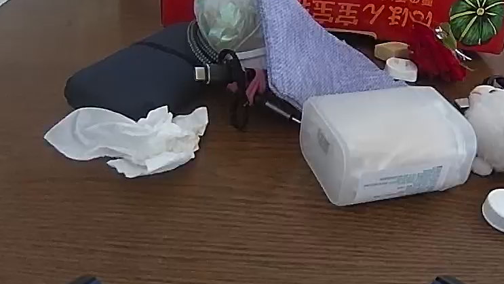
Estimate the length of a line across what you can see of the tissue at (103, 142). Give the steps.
Actual size: about 8.5 cm
Edges: (50, 144), (199, 140)
Size in the image = sqrt((199 - 50)^2 + (144 - 140)^2) = 149 px
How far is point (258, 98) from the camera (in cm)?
33.2
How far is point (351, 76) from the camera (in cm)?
38.3
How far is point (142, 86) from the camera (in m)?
0.307
